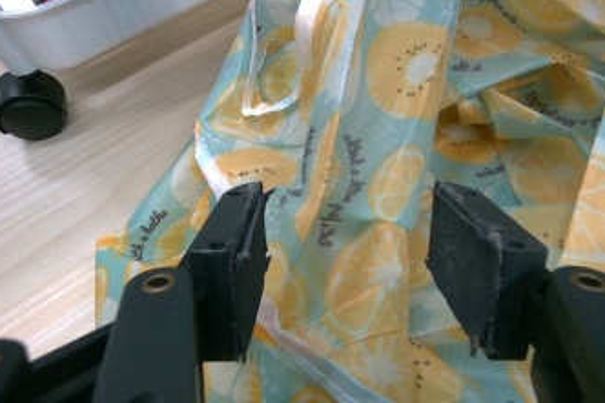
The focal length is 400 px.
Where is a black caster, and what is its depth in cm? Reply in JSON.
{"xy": [30, 104], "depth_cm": 22.0}
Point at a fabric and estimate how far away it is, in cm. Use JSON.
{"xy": [478, 82], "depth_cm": 19.1}
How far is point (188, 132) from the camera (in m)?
0.243
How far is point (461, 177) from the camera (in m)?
0.220
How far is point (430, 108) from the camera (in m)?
0.154
